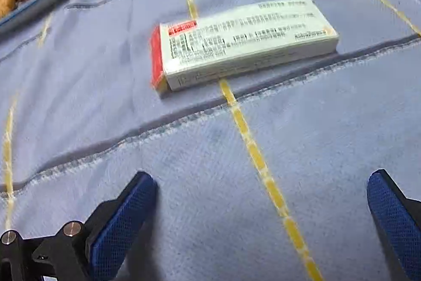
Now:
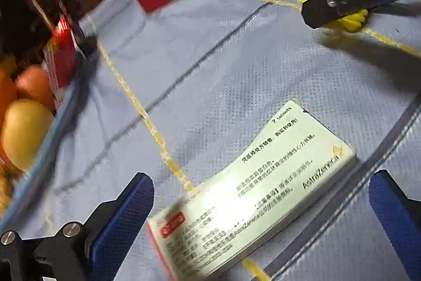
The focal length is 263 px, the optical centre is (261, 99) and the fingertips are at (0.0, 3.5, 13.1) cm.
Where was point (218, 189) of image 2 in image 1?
[231, 15]
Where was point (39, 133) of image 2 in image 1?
out of view
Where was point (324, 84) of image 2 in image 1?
[330, 5]
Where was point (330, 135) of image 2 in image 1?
[325, 20]
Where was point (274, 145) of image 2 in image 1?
[283, 7]
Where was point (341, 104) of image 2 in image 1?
[337, 19]
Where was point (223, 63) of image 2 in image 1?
out of view
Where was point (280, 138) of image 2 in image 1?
[289, 6]
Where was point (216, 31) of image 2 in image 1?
out of view
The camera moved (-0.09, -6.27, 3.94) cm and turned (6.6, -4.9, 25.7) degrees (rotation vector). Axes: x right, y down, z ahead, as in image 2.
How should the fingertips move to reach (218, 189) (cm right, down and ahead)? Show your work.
Same point in image 1: (231, 15)
Lens distortion: small
Corrected for the turn = (231, 15) rotated by (-6.6, 4.9, -25.7) degrees = (228, 63)
Parallax in y = 63 - 189 = -126 px
Pixels from centre = 63 - 99 = -36 px
Depth = (focal length * move down - pixels from centre * move ahead) / parallax = (263 * (-6.27) - (-36) * 3.94) / (-126) = (-1649.01 - (-141.84)) / (-126) = -1507.17 / (-126) = 12.0 cm
Right of the camera: about -2.1 cm
Down from the camera: about 4.3 cm
Offset = (right, down, depth) - fingertips = (-2.1, 4.3, 12.0) - (0.0, 3.5, 13.1) = (-2.1, 0.8, -1.1) cm
Between the fingers? maybe
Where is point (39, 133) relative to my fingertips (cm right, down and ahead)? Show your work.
Same point in image 1: out of view, so can't triangulate
Depth: about 20.3 cm
Right of the camera: about -23.5 cm
Down from the camera: about 3.6 cm
Offset = (right, down, depth) - fingertips = (-23.5, 3.6, 20.3) - (0.0, 3.5, 13.1) = (-23.5, 0.1, 7.2) cm
Between the fingers? no
